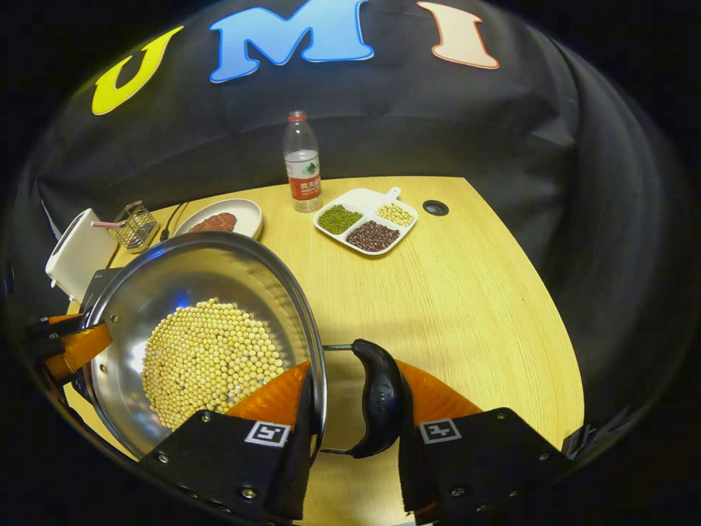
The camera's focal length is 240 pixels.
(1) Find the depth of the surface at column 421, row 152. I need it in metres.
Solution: approx. 0.479 m
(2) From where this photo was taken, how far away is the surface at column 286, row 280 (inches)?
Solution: approx. 5.7 in
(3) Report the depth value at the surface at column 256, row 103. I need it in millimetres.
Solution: approx. 356 mm
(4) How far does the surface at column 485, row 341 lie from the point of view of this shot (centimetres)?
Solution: approx. 25.2 cm
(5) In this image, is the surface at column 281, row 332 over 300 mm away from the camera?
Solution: no
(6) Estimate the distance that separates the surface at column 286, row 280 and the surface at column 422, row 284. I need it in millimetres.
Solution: approx. 229 mm
